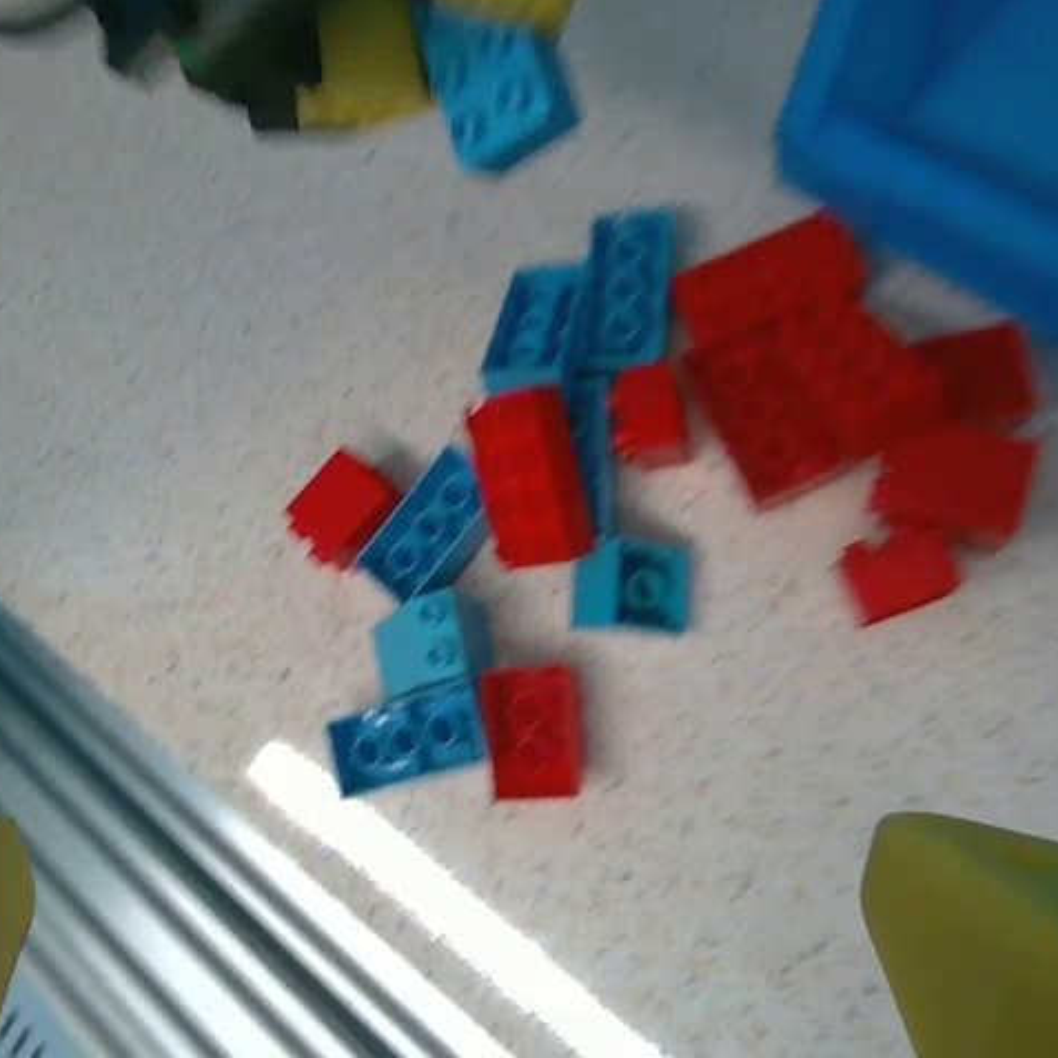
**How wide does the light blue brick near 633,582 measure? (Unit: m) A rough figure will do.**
0.04 m

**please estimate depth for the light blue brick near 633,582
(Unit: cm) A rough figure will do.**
31 cm

